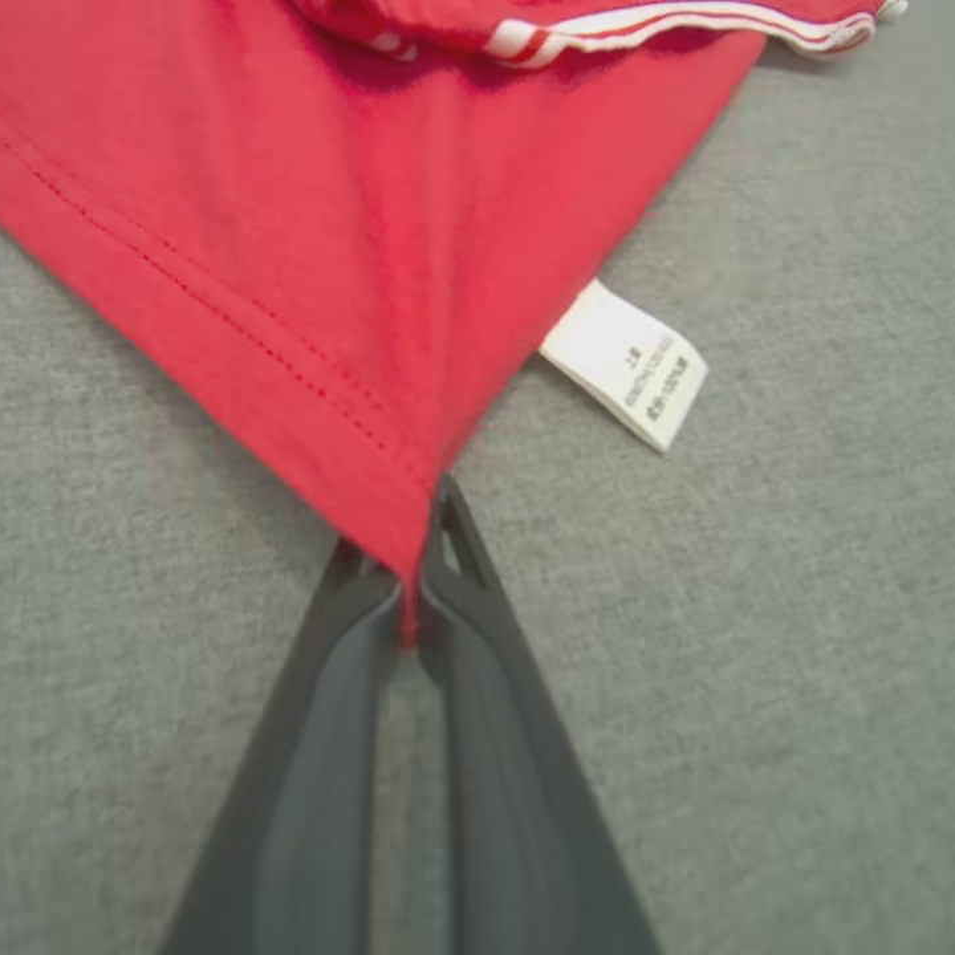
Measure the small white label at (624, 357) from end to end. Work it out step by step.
Real size ≈ 3.1 cm
Endpoints: (566, 313), (689, 408)
Apparent size = √((689 − 566)² + (408 − 313)²) = 155 px
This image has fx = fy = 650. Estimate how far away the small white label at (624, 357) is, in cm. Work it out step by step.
Depth = focal length × real size ÷ apparent size = 650 × 3.1 ÷ 155 = 13.0 cm
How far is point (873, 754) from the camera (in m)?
0.10
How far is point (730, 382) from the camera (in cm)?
13.3
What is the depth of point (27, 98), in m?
0.14
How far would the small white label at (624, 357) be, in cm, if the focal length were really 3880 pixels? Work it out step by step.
Depth = focal length × real size ÷ apparent size = 3880 × 3.1 ÷ 155 = 77.6 cm
